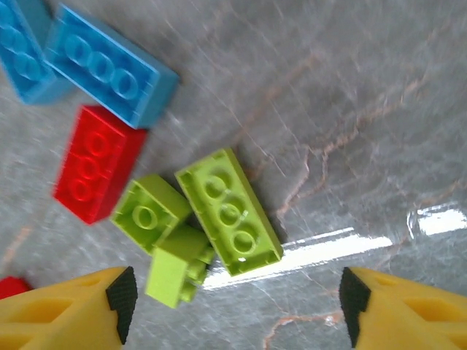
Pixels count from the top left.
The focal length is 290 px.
Scanning the image like a line of English text, which would you come to first, the blue brick @ (113, 73) or the long lime brick @ (228, 211)?
[a] the blue brick
[b] the long lime brick
-> [a]
If this photo were rotated 90 degrees clockwise, would the long lime brick @ (228, 211) end up below or above the red brick @ (98, 164)?
[a] above
[b] below
-> [b]
Which direction of camera yaw, left or right, would take the red brick @ (98, 164) farther from the middle of the image?
[a] left
[b] right
-> [b]
